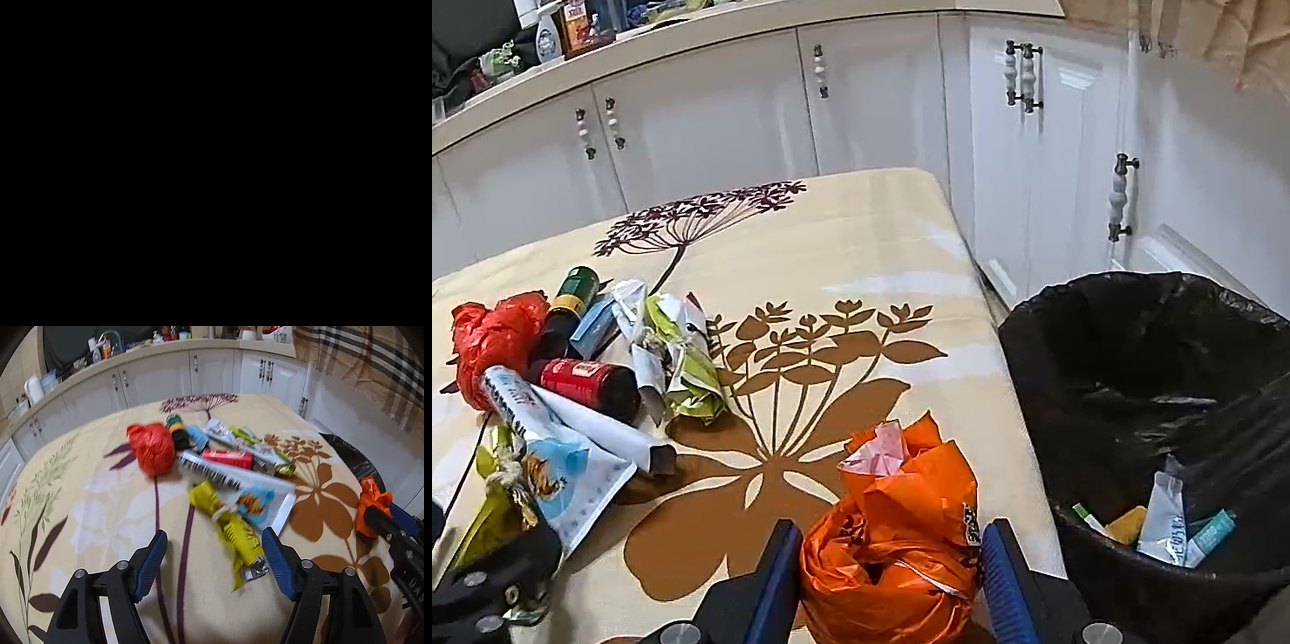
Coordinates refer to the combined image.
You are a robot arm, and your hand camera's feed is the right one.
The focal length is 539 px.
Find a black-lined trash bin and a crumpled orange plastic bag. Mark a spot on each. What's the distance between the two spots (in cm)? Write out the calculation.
Black-lined trash bin: pixel (1277, 363), depth ≈ 33.5 cm
Crumpled orange plastic bag: pixel (893, 564), depth ≈ 11.1 cm
Offset across the image ≈ 29.9 cm
Depth offset = 33.5 - 11.1 = 22.4 cm
Distance = √(offset across the image² + depth offset²) = √(29.9² + 22.4²) = 37.4 cm
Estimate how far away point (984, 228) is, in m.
1.197
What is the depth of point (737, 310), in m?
0.263
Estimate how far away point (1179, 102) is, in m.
0.445
